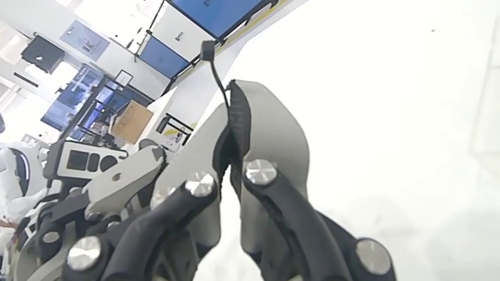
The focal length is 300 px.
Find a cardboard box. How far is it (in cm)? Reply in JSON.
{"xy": [131, 123], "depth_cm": 172.0}
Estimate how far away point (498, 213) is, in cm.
15.4
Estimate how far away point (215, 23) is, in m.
3.873
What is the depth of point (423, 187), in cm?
19.4
